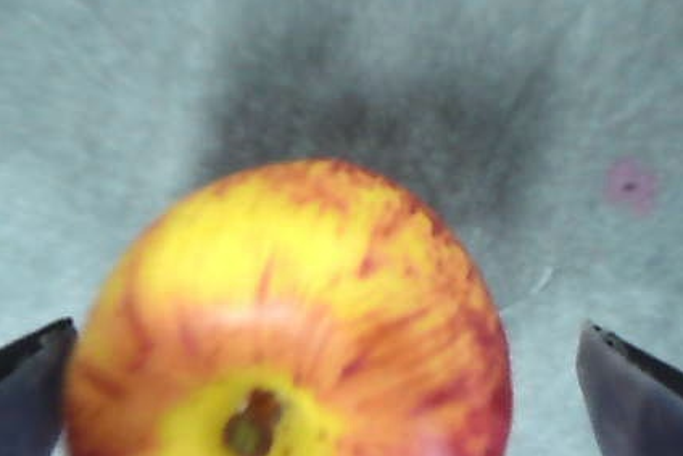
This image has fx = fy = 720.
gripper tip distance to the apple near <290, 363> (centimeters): 3.4
